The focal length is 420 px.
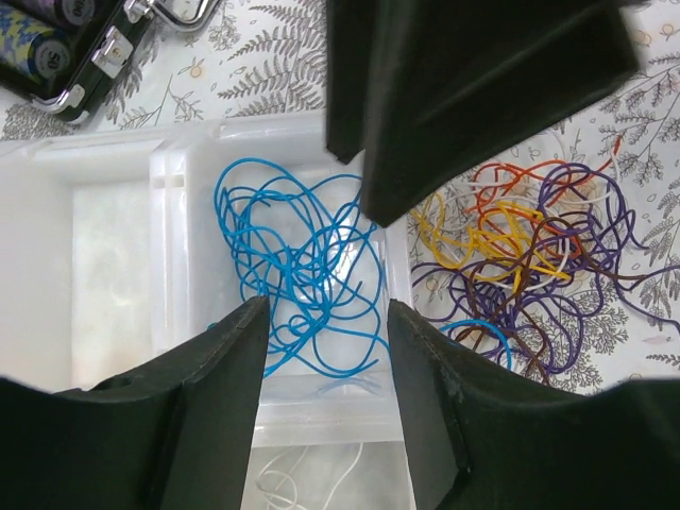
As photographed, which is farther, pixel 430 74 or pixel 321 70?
pixel 321 70

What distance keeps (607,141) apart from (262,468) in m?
0.315

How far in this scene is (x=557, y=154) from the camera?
281mm

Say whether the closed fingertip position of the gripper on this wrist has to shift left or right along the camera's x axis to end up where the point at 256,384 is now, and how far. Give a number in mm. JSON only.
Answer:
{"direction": "left", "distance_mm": 22}

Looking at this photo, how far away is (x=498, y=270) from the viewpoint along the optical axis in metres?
0.273

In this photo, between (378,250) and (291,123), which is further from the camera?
(378,250)

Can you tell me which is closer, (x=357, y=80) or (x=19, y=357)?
(x=357, y=80)

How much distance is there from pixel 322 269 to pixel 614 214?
19.7cm

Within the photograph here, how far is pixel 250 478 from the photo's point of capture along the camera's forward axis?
267 mm

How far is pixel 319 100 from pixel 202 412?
0.265 meters

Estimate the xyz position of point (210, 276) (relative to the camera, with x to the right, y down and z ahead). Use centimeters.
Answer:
(-6.8, 1.0, 23.4)

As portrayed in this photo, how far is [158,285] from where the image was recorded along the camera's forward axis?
211mm

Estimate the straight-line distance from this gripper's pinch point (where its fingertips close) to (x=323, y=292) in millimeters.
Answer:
128

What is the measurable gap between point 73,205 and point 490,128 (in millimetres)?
297

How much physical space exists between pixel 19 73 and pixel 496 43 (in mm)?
325

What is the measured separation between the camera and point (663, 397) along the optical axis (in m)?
0.033

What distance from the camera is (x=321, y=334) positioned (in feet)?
0.903

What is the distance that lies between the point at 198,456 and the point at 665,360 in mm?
302

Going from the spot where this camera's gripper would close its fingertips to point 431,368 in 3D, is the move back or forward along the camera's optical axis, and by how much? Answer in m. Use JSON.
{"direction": "back", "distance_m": 0.062}

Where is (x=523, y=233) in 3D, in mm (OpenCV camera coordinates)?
(127, -17, 274)

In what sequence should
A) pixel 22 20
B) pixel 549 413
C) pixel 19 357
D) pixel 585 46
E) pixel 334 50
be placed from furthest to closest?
1. pixel 22 20
2. pixel 19 357
3. pixel 334 50
4. pixel 585 46
5. pixel 549 413

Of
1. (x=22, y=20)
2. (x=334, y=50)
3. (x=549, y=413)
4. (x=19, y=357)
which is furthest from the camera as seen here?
(x=22, y=20)

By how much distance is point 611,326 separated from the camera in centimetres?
26.5

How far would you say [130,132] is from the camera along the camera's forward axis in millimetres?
267

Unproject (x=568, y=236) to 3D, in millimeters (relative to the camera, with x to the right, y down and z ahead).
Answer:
(156, -15, 272)

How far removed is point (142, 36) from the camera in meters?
0.316

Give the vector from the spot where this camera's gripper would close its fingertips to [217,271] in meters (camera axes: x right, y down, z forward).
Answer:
(-0.065, -0.011, 0.094)
